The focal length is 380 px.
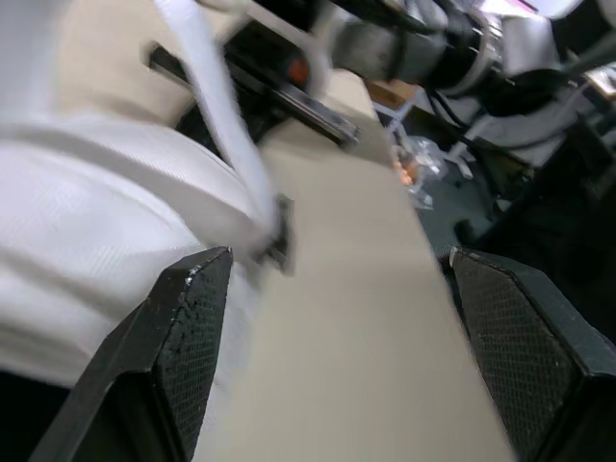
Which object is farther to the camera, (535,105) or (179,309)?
(535,105)

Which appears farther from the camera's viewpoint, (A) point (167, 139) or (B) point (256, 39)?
(B) point (256, 39)

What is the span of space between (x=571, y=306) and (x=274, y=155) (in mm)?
211

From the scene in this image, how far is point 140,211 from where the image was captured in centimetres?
10.1

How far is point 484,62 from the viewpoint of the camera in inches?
11.69

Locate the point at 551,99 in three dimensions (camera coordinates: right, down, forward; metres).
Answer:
(0.202, -0.111, 0.311)

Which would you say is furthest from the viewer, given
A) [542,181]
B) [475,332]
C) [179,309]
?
[542,181]

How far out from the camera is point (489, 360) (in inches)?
3.26

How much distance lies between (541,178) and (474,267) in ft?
1.701

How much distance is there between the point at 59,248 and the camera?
0.265 ft

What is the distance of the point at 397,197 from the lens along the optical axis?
0.981 ft

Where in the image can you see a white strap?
[217, 134]

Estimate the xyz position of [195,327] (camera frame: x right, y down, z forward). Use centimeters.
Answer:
(-2.2, 1.8, 7.3)

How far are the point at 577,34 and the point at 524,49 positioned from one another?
0.035 m

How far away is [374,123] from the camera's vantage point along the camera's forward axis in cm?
36.6

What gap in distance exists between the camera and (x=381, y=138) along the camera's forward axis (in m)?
0.354

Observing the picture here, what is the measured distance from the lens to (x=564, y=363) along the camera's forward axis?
0.195 ft

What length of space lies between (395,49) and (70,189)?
248 millimetres
